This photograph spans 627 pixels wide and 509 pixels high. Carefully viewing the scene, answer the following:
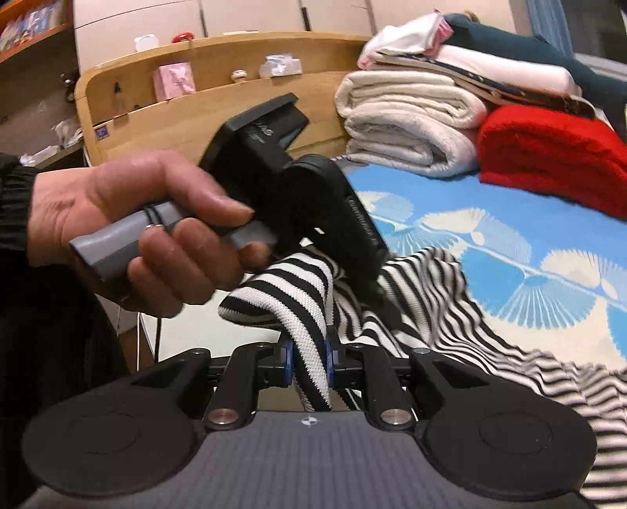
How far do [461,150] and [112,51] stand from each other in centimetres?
120.4

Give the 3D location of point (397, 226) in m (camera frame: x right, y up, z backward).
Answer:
(0.193, 0.082, -0.630)

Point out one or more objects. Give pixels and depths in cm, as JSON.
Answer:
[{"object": "red blanket", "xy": [549, 153], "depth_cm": 55.9}, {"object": "wooden headboard shelf", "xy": [220, 82], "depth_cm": 85.4}]

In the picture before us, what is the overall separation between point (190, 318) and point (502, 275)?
541mm

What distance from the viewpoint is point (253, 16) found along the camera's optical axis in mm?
848

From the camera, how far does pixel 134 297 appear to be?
14.5cm

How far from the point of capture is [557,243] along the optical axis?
458mm

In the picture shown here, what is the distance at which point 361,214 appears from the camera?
197mm

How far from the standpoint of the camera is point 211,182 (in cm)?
15.1

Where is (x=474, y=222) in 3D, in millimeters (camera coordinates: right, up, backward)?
(366, 90, -580)

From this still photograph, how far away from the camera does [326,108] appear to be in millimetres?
1111

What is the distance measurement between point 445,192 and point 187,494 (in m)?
0.86

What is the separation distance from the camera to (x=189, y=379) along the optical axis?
70 mm

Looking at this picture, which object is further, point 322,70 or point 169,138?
point 322,70

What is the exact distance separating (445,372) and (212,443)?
0.07 meters

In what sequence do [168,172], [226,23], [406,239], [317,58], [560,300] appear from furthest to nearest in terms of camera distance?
[317,58], [226,23], [406,239], [560,300], [168,172]

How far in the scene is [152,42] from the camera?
66.7 cm

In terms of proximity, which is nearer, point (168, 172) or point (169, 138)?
point (168, 172)
